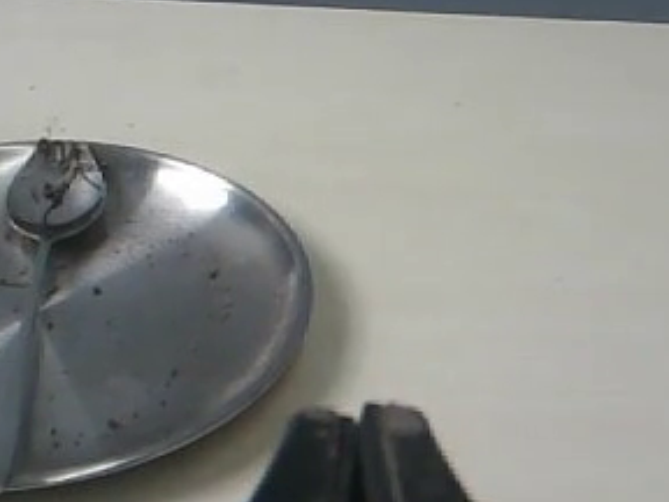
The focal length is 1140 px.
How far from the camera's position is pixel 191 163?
1.609ft

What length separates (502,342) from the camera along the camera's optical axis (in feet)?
1.43

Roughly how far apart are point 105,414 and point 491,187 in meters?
0.22

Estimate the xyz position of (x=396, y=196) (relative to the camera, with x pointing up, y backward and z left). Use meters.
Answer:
(0.025, -0.515, -0.028)

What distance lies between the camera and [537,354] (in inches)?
17.02

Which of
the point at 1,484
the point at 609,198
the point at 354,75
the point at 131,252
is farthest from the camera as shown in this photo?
the point at 354,75

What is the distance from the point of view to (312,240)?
1.582ft

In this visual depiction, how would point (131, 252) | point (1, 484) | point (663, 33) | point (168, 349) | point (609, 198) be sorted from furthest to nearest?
1. point (663, 33)
2. point (609, 198)
3. point (131, 252)
4. point (168, 349)
5. point (1, 484)

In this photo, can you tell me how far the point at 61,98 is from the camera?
22.23 inches

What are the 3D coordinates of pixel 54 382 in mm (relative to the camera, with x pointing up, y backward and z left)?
(-44, -397, 95)

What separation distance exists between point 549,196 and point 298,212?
11.8 cm

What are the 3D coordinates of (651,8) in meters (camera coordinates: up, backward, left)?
(0.221, -1.026, -0.288)

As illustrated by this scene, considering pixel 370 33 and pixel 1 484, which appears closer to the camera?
pixel 1 484

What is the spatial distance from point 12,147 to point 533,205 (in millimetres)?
230

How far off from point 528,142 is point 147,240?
20.3cm

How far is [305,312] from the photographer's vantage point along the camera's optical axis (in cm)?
42.0

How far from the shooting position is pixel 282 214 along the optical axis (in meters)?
0.50

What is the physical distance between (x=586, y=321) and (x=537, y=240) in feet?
0.18

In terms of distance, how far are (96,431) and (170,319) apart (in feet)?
0.20

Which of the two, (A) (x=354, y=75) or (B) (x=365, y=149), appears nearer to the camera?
(B) (x=365, y=149)

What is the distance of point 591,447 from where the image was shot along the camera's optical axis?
39.5 centimetres

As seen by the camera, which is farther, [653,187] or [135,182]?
[653,187]

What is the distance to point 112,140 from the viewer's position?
536 mm
